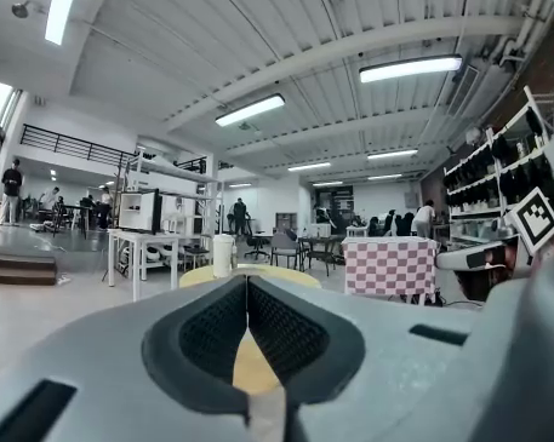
Q1. depth of the spot at <308, 136>
A1. 3.59 m

Q2. From the camera, how far is the cup seen at <223, 251>? Not visible? Then just say "N/A".
A2. 0.75 m

